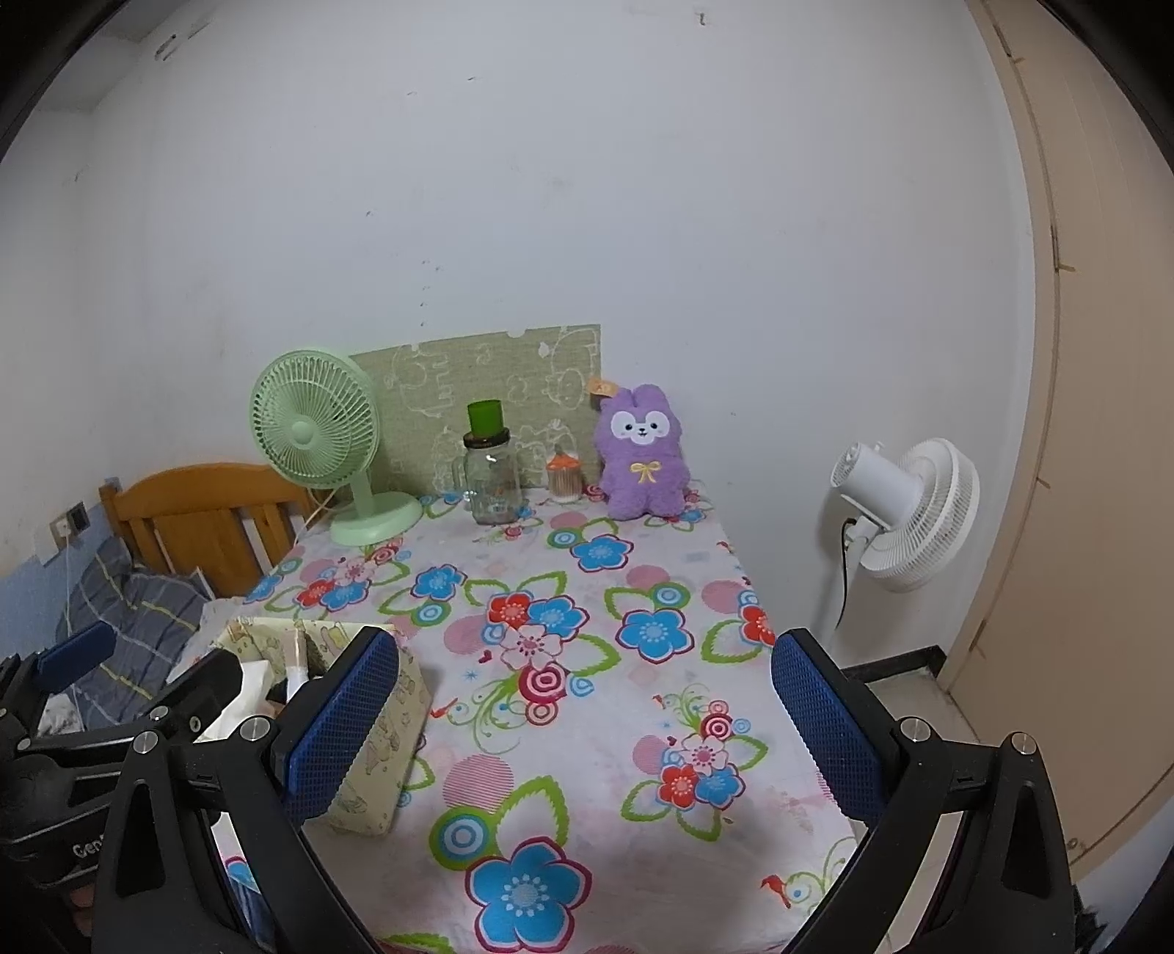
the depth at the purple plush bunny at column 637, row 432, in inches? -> about 26.8 in
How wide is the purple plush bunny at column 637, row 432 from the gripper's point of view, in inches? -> about 4.8 in
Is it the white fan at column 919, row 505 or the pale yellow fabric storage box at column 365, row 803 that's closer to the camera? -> the pale yellow fabric storage box
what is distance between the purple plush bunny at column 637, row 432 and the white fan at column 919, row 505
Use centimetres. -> about 49.7 cm
